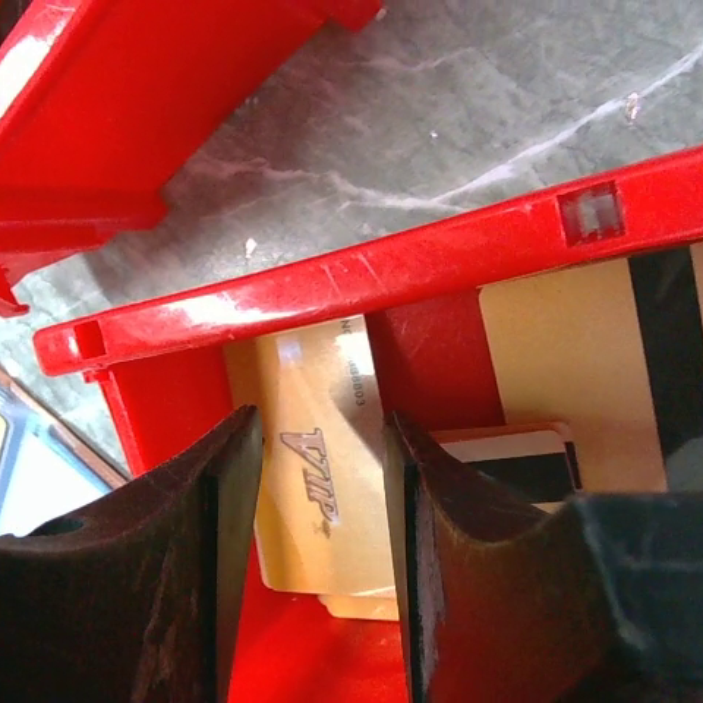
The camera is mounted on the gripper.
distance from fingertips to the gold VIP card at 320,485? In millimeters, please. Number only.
35
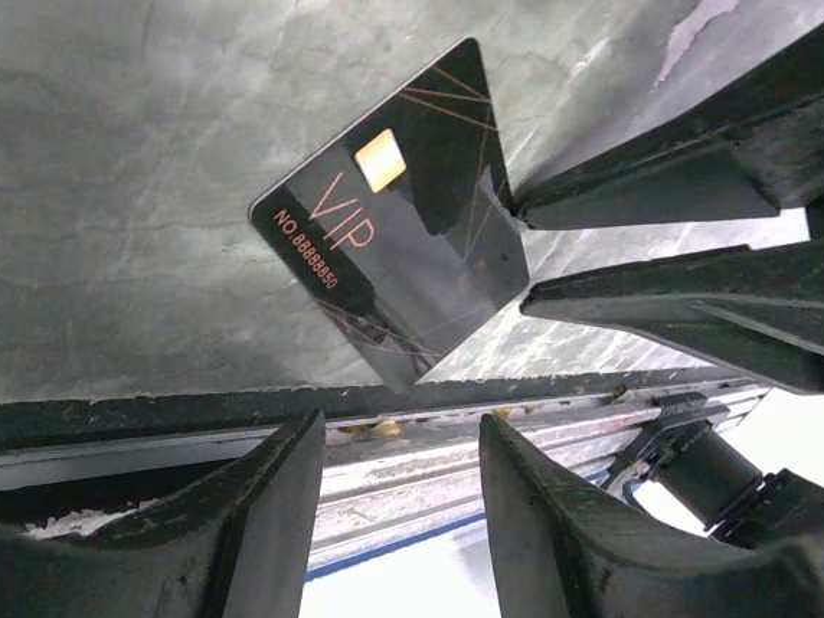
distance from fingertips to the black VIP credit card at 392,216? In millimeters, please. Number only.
55
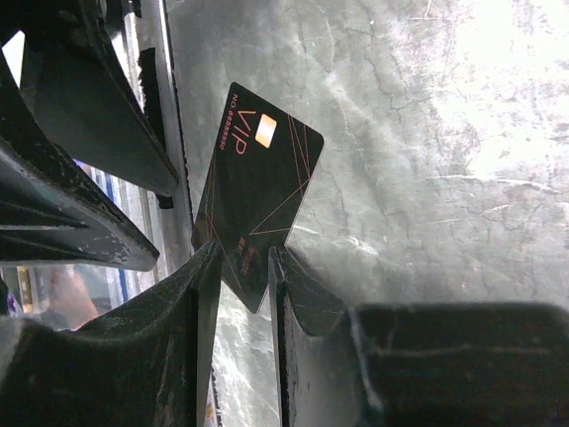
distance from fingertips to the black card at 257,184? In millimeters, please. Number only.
25
